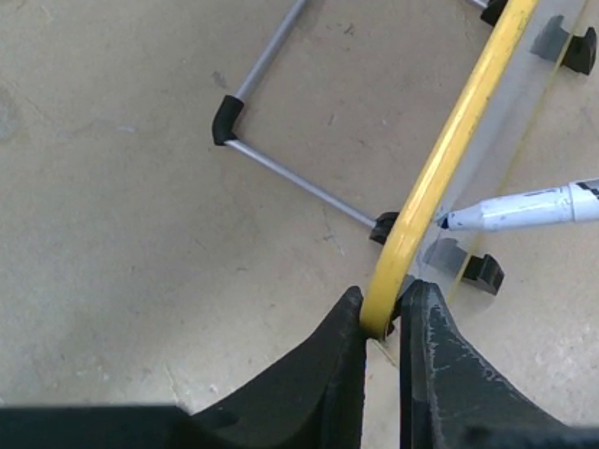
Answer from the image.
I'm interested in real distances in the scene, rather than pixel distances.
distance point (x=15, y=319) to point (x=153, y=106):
12.0 centimetres.
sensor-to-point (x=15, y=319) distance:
32.3 centimetres.
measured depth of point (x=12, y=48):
34.2 centimetres.
